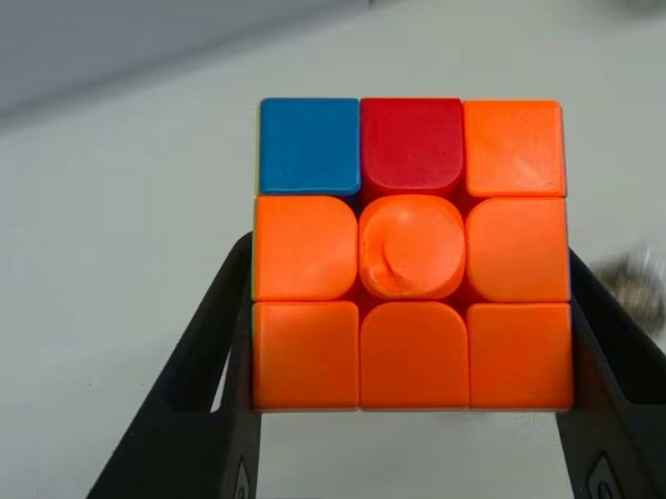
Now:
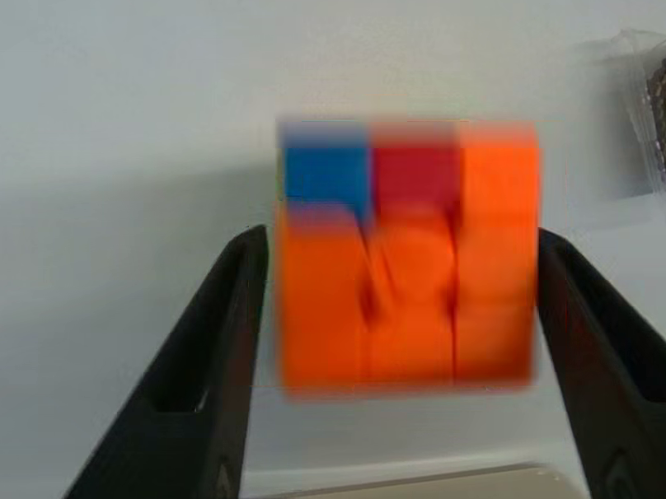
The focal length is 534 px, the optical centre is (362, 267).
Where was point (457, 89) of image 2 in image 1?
hidden
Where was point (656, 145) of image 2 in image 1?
hidden
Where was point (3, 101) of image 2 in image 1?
[102, 411]
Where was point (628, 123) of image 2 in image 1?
hidden
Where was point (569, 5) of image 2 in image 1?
hidden
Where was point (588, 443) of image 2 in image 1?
on the gripper
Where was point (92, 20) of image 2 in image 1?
[147, 360]
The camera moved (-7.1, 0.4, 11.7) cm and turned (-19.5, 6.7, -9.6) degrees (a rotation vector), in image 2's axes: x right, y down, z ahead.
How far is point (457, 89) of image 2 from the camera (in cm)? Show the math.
In image 1: hidden, so can't triangulate
Estimated depth ≈ 16.7 cm
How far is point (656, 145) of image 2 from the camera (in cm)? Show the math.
In image 1: hidden, so can't triangulate
Estimated depth ≈ 16.4 cm
